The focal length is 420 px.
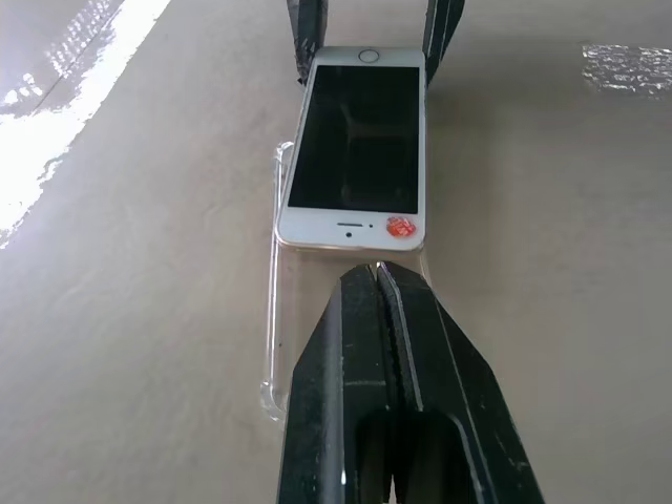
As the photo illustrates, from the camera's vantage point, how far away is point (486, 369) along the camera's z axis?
63mm

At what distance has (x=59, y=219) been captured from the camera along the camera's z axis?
0.179 m

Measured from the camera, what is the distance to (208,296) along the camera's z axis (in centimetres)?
15.5

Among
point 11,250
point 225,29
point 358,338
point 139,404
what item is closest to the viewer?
point 358,338

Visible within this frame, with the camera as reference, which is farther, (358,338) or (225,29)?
(225,29)

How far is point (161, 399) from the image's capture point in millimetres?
136

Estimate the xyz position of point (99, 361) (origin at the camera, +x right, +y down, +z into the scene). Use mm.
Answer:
(-83, 38, 144)

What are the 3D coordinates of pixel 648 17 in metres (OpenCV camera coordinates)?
(0.180, -0.136, 0.236)

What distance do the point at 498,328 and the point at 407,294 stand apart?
0.243ft

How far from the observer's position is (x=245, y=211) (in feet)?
0.576

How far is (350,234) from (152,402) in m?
0.087

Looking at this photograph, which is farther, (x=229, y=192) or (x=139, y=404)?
(x=229, y=192)

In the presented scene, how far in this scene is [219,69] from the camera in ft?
0.747

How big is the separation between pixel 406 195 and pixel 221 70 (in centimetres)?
13.9

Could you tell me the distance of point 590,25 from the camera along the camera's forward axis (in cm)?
22.9

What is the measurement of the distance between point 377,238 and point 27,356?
0.131 metres

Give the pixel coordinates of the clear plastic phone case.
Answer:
(275, 316)

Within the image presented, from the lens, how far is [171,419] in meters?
0.132
